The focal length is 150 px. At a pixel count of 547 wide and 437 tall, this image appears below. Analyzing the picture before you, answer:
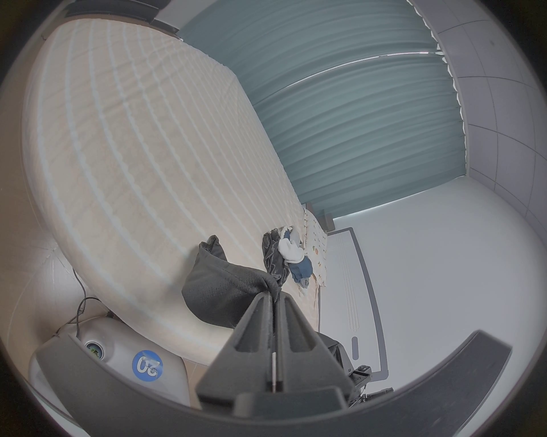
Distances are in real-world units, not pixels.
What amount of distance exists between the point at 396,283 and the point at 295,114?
5.954 feet

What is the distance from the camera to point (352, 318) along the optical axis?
82.8 centimetres

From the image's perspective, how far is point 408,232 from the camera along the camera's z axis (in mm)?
1146

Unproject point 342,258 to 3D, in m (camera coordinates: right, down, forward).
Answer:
(0.667, 0.386, 1.315)

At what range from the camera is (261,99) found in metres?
1.307

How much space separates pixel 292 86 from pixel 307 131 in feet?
1.663

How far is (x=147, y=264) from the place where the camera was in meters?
0.222

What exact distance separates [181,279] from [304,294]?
0.744 metres

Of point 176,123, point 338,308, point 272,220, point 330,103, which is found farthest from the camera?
point 330,103

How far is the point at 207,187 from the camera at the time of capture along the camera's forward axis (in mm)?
433

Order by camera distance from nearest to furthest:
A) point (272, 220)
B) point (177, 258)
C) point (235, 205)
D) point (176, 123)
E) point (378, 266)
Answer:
point (177, 258) → point (176, 123) → point (235, 205) → point (272, 220) → point (378, 266)

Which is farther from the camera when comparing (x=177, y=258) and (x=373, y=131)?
(x=373, y=131)

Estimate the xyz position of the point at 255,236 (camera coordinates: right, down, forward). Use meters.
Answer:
(-0.074, 0.075, 0.595)

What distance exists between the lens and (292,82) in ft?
3.820

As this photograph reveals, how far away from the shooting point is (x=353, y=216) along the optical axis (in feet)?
5.857

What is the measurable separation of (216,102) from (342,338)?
157.9cm

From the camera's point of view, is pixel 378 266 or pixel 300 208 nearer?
pixel 378 266

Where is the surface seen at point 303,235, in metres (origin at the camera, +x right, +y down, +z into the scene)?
(0.251, 0.139, 1.206)

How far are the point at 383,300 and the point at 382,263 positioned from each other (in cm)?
35.4

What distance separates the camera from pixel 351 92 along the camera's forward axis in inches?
43.37

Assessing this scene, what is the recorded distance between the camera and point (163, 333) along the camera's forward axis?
0.652 feet

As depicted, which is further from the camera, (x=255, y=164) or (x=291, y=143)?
(x=291, y=143)

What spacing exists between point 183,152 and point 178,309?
0.411m
